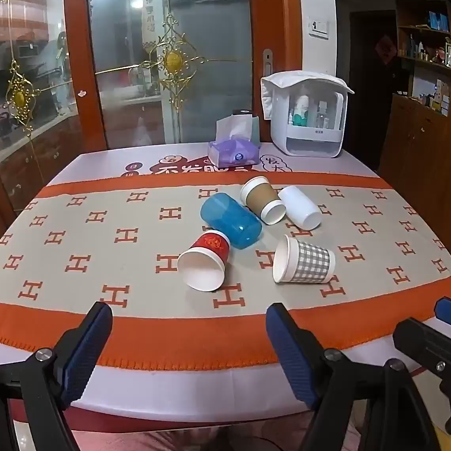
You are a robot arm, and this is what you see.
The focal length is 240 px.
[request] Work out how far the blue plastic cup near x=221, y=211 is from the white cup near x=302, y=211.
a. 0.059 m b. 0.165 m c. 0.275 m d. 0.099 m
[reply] b
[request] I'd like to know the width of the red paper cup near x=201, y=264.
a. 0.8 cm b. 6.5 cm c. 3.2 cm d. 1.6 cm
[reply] b
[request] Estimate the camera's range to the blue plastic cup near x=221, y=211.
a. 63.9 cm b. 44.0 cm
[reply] b
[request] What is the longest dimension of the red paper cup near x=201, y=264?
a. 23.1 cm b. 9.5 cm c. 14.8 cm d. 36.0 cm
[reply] b
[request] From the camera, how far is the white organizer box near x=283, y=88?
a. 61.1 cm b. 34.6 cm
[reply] a
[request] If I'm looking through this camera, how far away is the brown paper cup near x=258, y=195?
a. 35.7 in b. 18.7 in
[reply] b
